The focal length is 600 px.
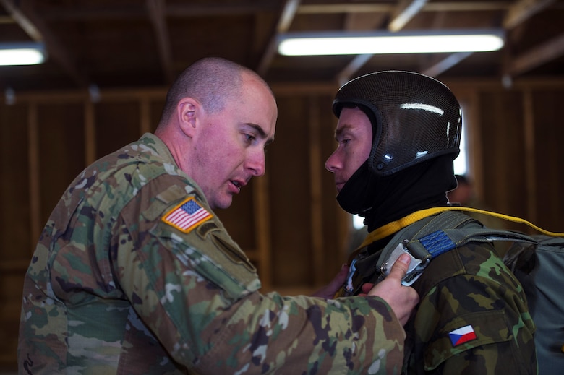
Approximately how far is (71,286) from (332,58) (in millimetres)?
7999

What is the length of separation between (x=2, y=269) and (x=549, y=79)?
8.70 meters

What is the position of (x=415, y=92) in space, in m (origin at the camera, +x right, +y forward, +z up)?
(0.45, 2.06, 0.32)

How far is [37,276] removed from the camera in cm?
168

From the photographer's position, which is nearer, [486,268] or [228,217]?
[486,268]

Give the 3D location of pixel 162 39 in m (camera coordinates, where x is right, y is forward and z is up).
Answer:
(-1.36, 6.87, 1.69)

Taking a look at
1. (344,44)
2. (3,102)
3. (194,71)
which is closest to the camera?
(194,71)

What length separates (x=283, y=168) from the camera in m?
9.23

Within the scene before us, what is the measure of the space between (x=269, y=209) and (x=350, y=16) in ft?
10.0

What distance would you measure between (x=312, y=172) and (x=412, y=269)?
7.42m

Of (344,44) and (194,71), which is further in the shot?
(344,44)

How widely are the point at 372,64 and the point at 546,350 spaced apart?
815cm

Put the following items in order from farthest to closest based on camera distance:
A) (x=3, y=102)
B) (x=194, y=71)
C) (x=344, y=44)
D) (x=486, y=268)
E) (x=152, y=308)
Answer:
(x=3, y=102) → (x=344, y=44) → (x=194, y=71) → (x=486, y=268) → (x=152, y=308)

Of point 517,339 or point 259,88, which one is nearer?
point 517,339

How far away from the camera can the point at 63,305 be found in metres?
1.63

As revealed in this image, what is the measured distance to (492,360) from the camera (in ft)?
5.18

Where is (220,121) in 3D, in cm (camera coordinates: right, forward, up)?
(-19, 188, 20)

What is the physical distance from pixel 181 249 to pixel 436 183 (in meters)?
0.99

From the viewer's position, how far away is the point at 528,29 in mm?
9445

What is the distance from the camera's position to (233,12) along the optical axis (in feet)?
22.3

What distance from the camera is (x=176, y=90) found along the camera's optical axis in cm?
208

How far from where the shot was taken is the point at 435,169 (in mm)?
2055

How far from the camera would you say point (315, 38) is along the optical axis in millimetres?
5996
